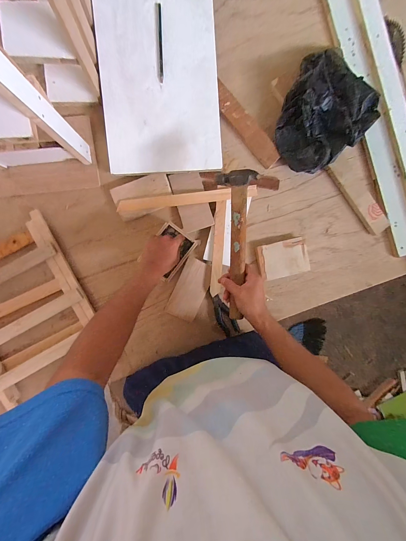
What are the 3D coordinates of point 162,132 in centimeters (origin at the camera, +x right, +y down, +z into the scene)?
(-10.3, -34.7, 59.1)

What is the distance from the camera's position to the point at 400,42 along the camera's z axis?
643mm

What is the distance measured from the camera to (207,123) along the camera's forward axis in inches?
22.92

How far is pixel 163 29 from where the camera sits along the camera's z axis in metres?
0.561

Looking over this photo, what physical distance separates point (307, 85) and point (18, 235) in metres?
0.804

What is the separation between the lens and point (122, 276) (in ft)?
2.042

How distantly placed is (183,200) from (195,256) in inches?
5.91

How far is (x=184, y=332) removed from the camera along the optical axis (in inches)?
25.25

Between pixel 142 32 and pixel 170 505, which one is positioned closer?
pixel 170 505

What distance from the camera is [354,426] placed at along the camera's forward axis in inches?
13.04

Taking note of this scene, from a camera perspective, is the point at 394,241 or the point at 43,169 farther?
the point at 394,241

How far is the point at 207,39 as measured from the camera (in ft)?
1.847

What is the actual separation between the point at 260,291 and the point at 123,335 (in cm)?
27.5

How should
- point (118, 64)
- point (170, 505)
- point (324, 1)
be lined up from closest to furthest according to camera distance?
point (170, 505) < point (118, 64) < point (324, 1)

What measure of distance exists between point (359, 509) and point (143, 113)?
74.8cm

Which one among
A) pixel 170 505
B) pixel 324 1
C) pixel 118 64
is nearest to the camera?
pixel 170 505

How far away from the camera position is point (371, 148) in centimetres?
66.1

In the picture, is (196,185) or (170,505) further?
(196,185)

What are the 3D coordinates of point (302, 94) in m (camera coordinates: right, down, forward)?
(0.243, -0.429, 0.572)

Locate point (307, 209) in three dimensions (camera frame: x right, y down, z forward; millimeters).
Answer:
(295, -171, 660)

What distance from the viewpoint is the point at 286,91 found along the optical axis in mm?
624

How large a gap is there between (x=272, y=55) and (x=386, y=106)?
335 mm

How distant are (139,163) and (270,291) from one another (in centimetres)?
48.8
